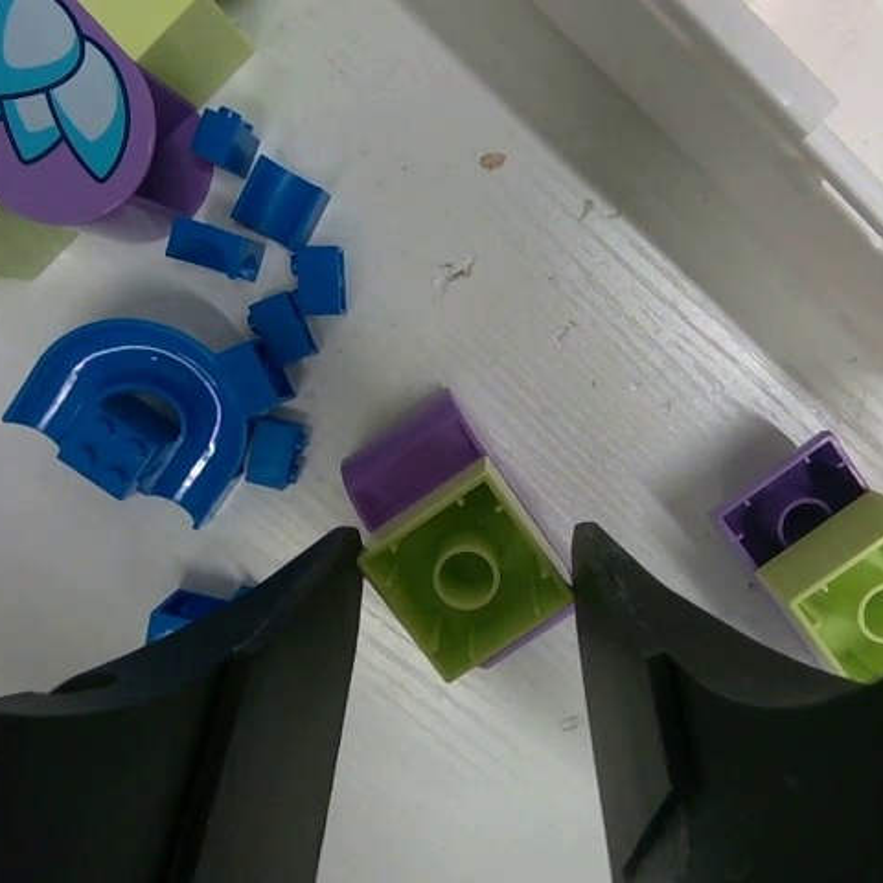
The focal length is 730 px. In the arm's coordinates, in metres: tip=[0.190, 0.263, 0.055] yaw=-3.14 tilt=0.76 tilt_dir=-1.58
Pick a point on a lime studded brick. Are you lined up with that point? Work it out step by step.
Lime studded brick: at (462, 565)
Going straight down, the gripper lands at: (467, 540)
Error right in the picture ≈ -0.001 m
Error up in the picture ≈ -0.004 m
Picture right, in the arm's axes = (cos(yaw), sin(yaw)) = (cos(-3.14), sin(-3.14)) = (-1.000, -0.002)
Picture up, in the arm's axes = (-sin(yaw), cos(yaw)) = (0.002, -1.000)
Move = error right · picture right + error up · picture up = -0.001 · (-1.000, -0.002) + (-0.004) · (0.002, -1.000) = (0.001, 0.004) m
Target = tip + move = (0.190, 0.263) + (0.001, 0.004) = (0.191, 0.267) m
Distance to move = √(0.001² + 0.004²) = 0.004 m
Lined up (within 0.02 m)? 0.004 < 0.02, so yes
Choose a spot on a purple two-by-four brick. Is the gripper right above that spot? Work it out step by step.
Purple two-by-four brick: at (817, 482)
Going straight down, the gripper lands at: (467, 540)
Error right in the picture ≈ 0.078 m
Error up in the picture ≈ 0.009 m
Picture right, in the arm's axes = (cos(yaw), sin(yaw)) = (cos(-3.14), sin(-3.14)) = (-1.000, -0.002)
Picture up, in the arm's axes = (-sin(yaw), cos(yaw)) = (0.002, -1.000)
Move = error right · picture right + error up · picture up = 0.078 · (-1.000, -0.002) + 0.009 · (0.002, -1.000) = (-0.078, -0.009) m
Target = tip + move = (0.190, 0.263) + (-0.078, -0.009) = (0.112, 0.254) m
Distance to move = √((-0.078)² + (-0.009)²) = 0.079 m
Lined up (within 0.02 m)? 0.079 ≥ 0.02, so no
